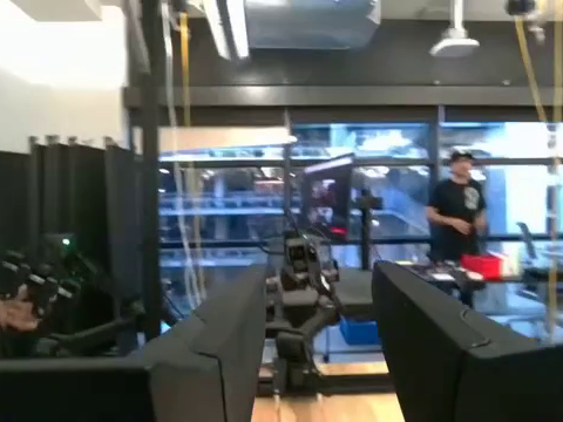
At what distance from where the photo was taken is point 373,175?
162.21 inches

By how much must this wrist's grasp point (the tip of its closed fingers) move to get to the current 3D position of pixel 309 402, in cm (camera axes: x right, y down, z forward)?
(5.7, 45.2, 82.0)

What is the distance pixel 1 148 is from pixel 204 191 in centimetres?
176.3

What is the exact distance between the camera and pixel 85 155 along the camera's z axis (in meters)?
2.81

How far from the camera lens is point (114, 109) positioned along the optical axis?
11.887ft

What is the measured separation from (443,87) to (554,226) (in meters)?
1.96

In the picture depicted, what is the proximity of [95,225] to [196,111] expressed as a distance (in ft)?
5.57

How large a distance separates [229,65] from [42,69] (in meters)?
1.69

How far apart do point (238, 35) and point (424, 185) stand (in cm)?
249.6

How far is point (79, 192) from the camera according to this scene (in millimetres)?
2702

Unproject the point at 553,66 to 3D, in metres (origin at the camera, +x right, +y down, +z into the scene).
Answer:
(2.910, -1.555, 4.040)

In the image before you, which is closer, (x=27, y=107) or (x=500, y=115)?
(x=27, y=107)

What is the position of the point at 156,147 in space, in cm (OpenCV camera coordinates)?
(-30.8, -15.8, 93.5)

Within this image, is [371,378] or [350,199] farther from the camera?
[350,199]

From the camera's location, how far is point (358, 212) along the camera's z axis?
181.4 cm

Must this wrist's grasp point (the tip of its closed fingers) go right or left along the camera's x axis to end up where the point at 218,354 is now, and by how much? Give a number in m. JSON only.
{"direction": "left", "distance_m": 0.020}

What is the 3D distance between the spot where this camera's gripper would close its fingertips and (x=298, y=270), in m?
0.82

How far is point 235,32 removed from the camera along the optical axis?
9.144ft

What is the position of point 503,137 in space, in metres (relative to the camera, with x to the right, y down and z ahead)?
(2.418, -0.799, 4.114)

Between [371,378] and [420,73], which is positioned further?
[420,73]

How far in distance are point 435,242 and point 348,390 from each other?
2863mm

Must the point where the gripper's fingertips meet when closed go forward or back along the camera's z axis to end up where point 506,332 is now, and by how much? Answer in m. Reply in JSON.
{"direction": "back", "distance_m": 0.044}

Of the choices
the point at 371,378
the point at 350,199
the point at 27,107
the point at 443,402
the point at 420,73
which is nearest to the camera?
the point at 443,402

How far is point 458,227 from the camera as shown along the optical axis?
337.0cm

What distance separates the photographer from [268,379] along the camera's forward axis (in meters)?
1.01

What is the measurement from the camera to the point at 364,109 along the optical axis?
4068 mm

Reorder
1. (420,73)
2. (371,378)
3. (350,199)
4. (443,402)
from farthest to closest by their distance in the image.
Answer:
1. (420,73)
2. (350,199)
3. (371,378)
4. (443,402)
